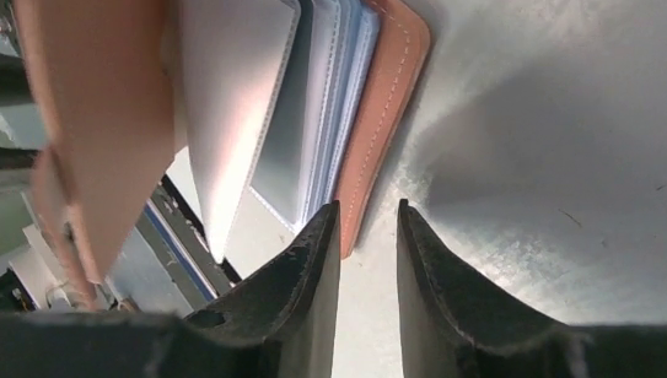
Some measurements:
I'm trying to tell which is farther from the camera, the surface at (484, 268) or the surface at (317, 354).
A. the surface at (317, 354)
B. the surface at (484, 268)
B
What is the Euclidean distance between the surface at (493, 19) and the surface at (95, 7)?
A. 8.0 inches
B. 5.1 inches
C. 2.1 inches
D. 3.3 inches
D
In this photo, does the surface at (95, 7) lie less than 8 inches from the point the shot was taken from?
A. No
B. Yes
B
Report the point-to-point distance between the surface at (420, 75) and the surface at (628, 84).
A. 3.6 inches
B. 6.7 inches
C. 1.9 inches
D. 12.6 inches
C
Distance from camera: which is greater, the surface at (493, 19) or the surface at (420, 75)?
A. the surface at (493, 19)
B. the surface at (420, 75)
B
What is the Euclidean distance between the surface at (47, 59) and the surface at (484, 268)?
A. 15.7 inches
B. 4.5 inches
C. 29.5 inches
D. 8.4 inches
B
